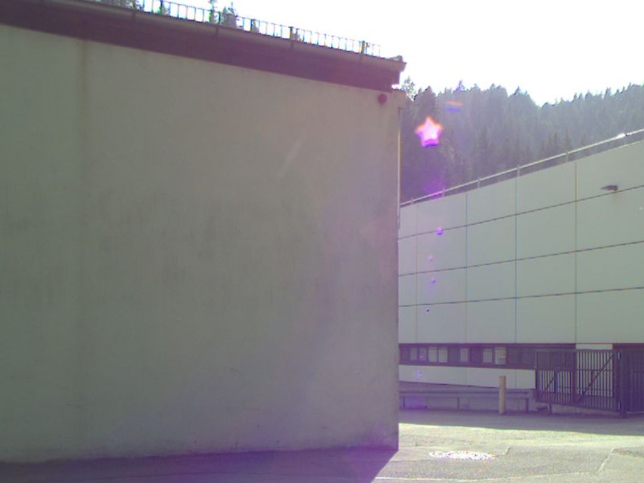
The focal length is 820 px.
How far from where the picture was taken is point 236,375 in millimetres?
8641

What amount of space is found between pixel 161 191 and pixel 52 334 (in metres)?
1.69

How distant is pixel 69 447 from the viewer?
7.96m

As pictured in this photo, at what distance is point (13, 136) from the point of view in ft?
26.4

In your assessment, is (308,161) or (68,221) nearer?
(68,221)

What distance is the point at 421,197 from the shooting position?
3180 cm

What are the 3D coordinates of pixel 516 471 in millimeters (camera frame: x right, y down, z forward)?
(1804, 2057, 7333)

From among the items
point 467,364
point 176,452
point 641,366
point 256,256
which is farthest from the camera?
point 467,364

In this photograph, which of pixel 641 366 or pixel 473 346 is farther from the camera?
pixel 473 346

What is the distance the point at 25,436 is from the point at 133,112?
3.14 metres

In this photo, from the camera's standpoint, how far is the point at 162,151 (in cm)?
858

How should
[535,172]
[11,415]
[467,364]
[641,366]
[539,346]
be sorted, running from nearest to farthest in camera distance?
[11,415] → [641,366] → [539,346] → [535,172] → [467,364]

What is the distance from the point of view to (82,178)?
8.25m

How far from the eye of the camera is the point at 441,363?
1178 inches

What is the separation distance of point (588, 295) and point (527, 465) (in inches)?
646

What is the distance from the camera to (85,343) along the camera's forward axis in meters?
8.11

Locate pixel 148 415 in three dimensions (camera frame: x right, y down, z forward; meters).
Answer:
(-1.70, 1.67, 8.27)

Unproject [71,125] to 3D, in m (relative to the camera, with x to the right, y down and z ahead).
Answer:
(-2.32, -1.02, 8.25)

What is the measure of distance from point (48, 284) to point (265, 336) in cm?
216

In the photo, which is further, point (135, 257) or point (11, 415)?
point (135, 257)

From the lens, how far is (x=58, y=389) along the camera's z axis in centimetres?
795

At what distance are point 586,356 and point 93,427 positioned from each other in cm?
1786

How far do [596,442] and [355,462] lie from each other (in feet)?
13.1
